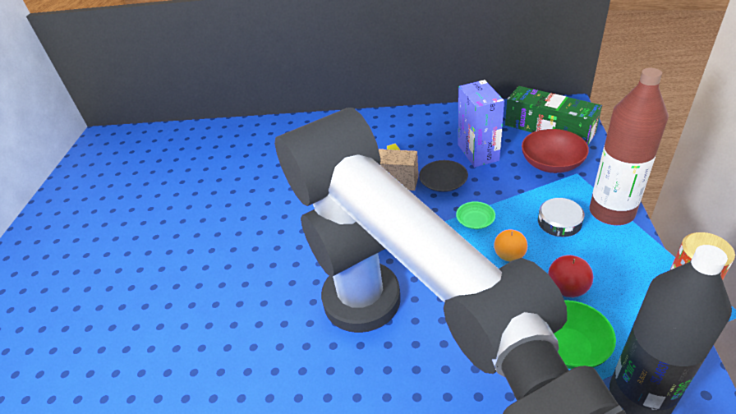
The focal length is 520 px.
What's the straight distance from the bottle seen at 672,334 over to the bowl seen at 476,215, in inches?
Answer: roughly 20.1 inches
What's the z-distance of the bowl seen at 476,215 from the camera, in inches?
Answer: roughly 42.8 inches
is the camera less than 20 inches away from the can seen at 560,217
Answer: no
